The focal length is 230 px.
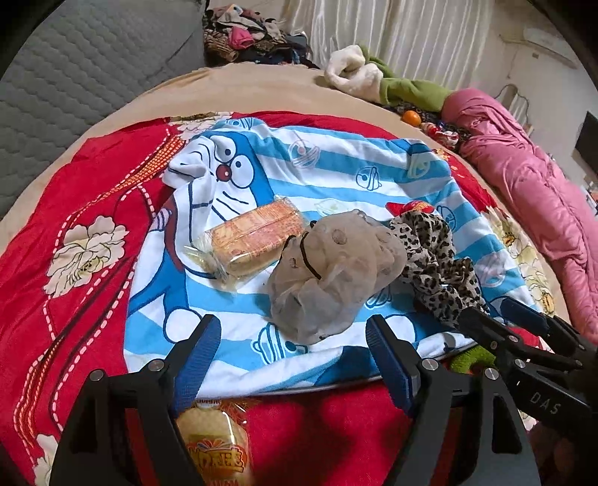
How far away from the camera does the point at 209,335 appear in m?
0.096

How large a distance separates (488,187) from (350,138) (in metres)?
0.472

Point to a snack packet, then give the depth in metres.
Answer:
[213,441], 0.083 metres

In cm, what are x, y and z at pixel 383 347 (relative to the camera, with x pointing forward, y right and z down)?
(8.9, 3.8, 3.9)

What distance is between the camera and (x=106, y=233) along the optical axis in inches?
6.41

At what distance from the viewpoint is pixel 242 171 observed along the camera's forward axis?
0.223 meters

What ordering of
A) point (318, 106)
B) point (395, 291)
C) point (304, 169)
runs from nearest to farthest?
point (395, 291)
point (304, 169)
point (318, 106)

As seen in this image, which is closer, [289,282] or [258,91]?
[289,282]

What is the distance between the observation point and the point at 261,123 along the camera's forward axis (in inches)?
9.22

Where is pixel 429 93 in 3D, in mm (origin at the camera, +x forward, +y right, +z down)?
(538, 454, -551)

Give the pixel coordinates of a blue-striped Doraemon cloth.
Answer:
(336, 165)

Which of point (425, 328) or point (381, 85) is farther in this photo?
point (381, 85)

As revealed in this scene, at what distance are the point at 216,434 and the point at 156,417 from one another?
6.0cm

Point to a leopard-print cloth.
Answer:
(437, 265)

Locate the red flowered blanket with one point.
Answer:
(93, 194)

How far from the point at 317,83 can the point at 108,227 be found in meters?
0.946

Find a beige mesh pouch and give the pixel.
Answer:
[336, 269]

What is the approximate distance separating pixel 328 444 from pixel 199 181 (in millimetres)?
201

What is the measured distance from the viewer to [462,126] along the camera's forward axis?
494 millimetres

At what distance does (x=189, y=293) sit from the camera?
5.56 inches

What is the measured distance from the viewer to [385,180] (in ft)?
0.888

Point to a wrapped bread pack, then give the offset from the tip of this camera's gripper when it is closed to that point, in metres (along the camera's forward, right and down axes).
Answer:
(254, 237), offset (0.030, -0.028, -0.048)

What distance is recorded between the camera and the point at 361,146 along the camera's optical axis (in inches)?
9.59
